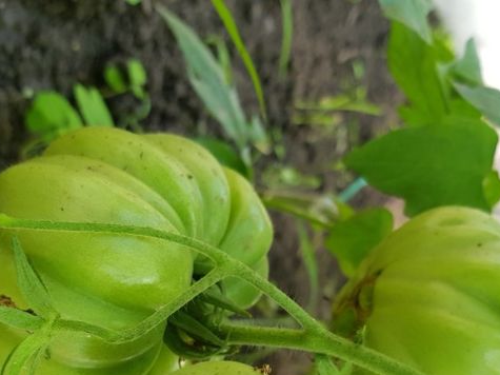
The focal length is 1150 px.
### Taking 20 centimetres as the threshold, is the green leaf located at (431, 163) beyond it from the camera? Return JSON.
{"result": true}

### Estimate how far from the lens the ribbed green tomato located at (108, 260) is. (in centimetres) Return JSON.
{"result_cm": 34.9}

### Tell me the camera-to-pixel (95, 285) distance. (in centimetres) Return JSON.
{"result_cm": 35.1}

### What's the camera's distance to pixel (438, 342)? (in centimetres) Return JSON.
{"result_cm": 39.8}

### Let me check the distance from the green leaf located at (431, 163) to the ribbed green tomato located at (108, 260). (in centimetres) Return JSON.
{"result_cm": 16.8}

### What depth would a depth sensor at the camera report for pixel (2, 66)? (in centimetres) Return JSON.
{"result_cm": 45.6}

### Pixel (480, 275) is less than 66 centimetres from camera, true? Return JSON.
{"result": true}

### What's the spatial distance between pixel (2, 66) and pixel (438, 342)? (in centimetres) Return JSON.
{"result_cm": 20.6}

